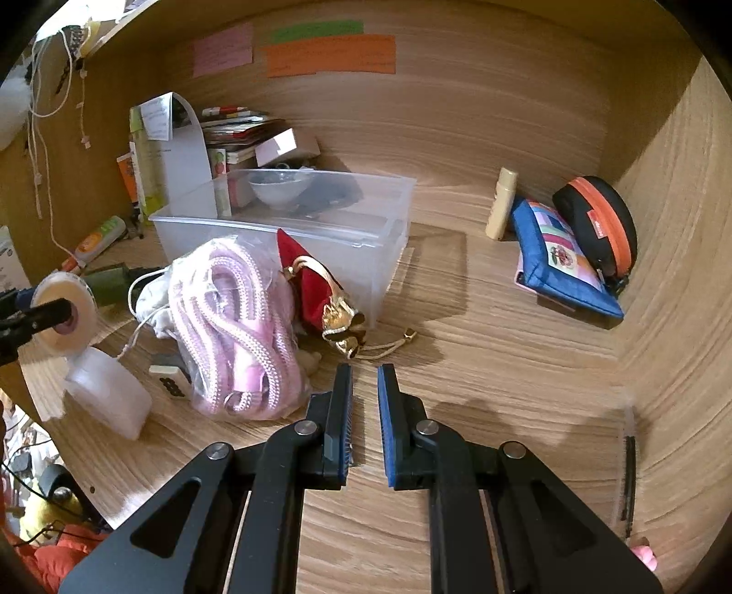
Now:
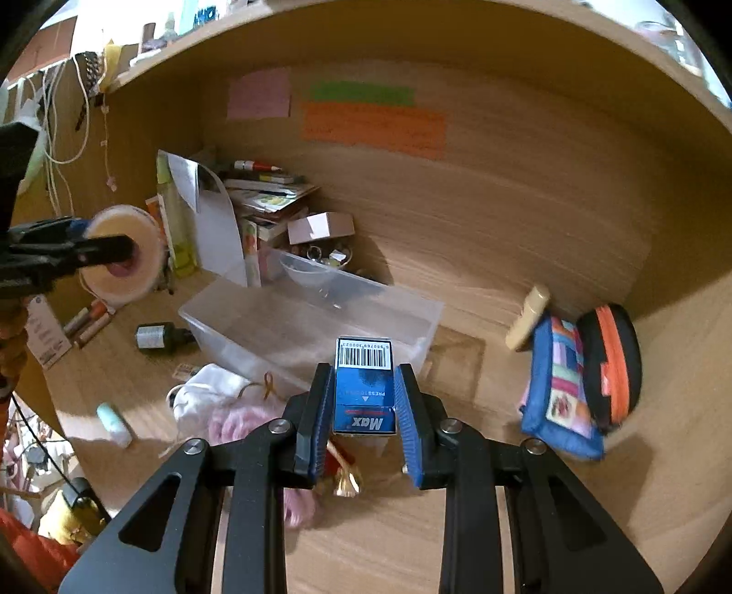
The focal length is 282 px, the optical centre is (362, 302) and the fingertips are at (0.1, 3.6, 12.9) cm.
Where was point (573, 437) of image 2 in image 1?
[585, 287]
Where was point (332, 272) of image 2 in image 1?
[301, 180]
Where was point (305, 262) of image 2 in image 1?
[274, 173]
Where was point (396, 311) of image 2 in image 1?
[369, 215]
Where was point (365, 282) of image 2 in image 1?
[335, 174]
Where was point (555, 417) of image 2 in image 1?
[558, 265]
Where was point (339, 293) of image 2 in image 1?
[310, 207]
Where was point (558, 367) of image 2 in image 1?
[546, 227]
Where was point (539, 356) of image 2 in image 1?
[523, 224]
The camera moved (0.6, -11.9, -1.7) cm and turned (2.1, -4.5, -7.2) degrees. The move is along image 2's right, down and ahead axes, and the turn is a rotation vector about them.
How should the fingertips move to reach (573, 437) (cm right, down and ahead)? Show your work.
Same point in image 1: (585, 287)
Lens distortion: too large to triangulate
Estimated depth ≈ 20.3 cm
Right of the camera ≈ 21.7 cm
Down from the camera ≈ 13.8 cm
From the fingertips = (right, down, depth) − fingertips = (21.7, 13.8, 20.3) − (0.1, 3.6, 12.9) = (21.6, 10.2, 7.4) cm
Between the fingers? no
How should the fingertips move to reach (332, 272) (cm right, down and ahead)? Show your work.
Same point in image 1: (301, 180)
Lens distortion: too large to triangulate
Estimated depth ≈ 34.8 cm
Right of the camera = (x − centre x) × depth ÷ focal length = (332 − 362) × 34.8 ÷ 282 = -3.7 cm
Down from the camera = (y − centre y) × depth ÷ focal length = (272 − 302) × 34.8 ÷ 282 = -3.7 cm
From the fingertips = (right, down, depth) − fingertips = (-3.7, -3.7, 34.8) − (0.1, 3.6, 12.9) = (-3.8, -7.3, 21.9) cm
Between the fingers? no
